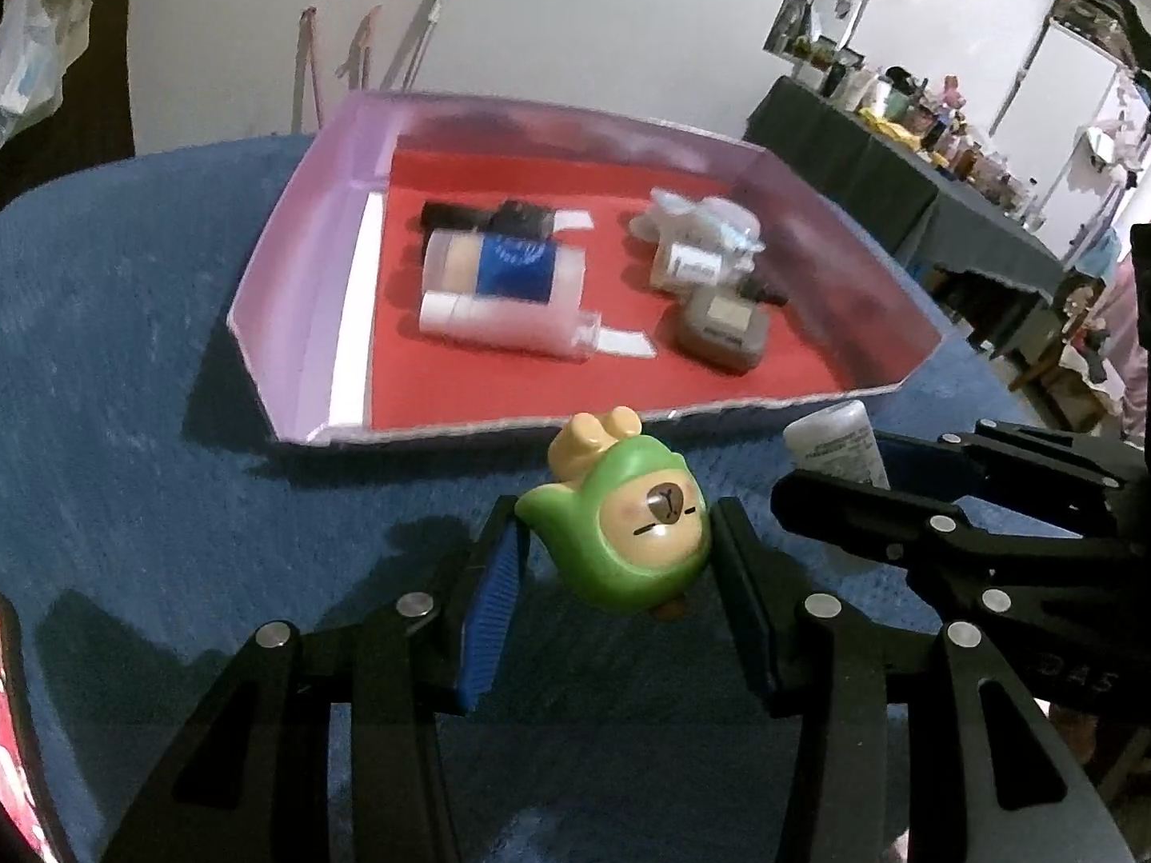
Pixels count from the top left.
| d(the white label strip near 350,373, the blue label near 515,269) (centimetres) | 8.7 |
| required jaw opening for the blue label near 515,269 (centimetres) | 3.4 |
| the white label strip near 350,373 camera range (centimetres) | 18.7 |
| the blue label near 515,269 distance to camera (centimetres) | 21.6 |
